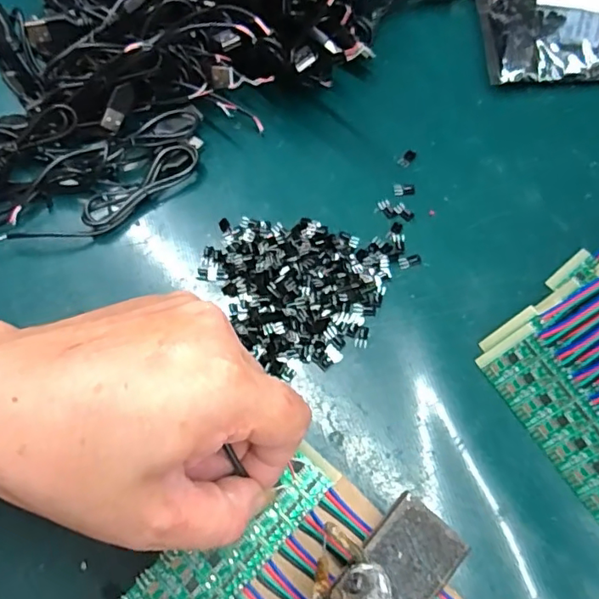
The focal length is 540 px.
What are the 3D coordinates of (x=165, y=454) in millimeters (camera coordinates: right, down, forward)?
(-40, 46, 158)

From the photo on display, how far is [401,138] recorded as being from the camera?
336mm

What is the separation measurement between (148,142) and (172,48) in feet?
0.188

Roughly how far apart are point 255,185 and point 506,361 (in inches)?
6.88

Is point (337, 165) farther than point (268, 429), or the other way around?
point (337, 165)

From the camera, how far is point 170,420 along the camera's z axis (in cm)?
15.7

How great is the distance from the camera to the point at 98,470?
0.155 m

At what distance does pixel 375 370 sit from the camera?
0.278 meters

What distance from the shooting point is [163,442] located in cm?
15.7

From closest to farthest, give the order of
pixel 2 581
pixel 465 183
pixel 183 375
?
pixel 183 375 → pixel 2 581 → pixel 465 183

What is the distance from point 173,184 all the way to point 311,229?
9.1cm

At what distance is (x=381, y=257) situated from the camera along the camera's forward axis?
302mm

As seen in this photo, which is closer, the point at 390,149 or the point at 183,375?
the point at 183,375

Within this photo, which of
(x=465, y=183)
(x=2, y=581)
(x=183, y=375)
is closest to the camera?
(x=183, y=375)

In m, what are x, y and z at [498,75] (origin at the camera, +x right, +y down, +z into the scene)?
(0.128, -0.145, 0.347)

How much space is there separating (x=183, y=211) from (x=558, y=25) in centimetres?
26.6

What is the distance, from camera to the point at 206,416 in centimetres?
15.9

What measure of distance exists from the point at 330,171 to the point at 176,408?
21.0 centimetres

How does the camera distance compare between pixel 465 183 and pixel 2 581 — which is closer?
pixel 2 581

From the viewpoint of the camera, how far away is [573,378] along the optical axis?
25.2cm

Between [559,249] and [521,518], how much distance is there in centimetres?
14.6

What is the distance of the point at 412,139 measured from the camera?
0.335 meters

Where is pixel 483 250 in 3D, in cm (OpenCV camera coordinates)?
(10.3, -2.8, 30.3)
